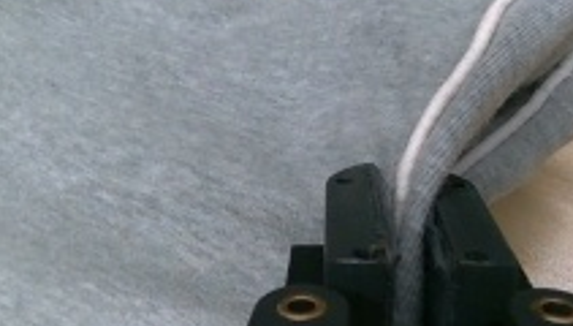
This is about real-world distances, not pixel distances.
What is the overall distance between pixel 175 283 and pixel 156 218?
0.018m

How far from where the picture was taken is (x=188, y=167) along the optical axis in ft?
0.503

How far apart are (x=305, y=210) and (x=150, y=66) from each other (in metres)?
0.073

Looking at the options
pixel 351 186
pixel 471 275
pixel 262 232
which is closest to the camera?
pixel 471 275

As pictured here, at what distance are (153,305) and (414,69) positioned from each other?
7.9 centimetres

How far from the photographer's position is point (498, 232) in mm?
80

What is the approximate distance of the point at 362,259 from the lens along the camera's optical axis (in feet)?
0.250

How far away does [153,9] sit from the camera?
0.632ft

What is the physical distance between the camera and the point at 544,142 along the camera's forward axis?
11.7cm

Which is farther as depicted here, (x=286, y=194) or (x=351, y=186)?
(x=286, y=194)

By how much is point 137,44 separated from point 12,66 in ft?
0.122

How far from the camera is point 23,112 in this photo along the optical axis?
17.7 cm

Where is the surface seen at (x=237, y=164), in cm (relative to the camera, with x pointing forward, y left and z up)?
(15.0, 1.2, -0.1)

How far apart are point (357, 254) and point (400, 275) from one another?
16 millimetres

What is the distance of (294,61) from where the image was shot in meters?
0.165

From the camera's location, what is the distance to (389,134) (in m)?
0.122

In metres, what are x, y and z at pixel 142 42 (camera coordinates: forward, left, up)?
(0.184, 0.042, 0.036)

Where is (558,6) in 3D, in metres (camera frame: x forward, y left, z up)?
(0.102, -0.048, 0.028)

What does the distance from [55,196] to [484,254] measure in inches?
4.71

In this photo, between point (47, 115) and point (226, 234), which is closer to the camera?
point (226, 234)

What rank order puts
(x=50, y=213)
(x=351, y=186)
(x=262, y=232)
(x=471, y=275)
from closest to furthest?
(x=471, y=275) < (x=351, y=186) < (x=262, y=232) < (x=50, y=213)

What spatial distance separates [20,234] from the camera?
156mm

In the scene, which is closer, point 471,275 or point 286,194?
point 471,275
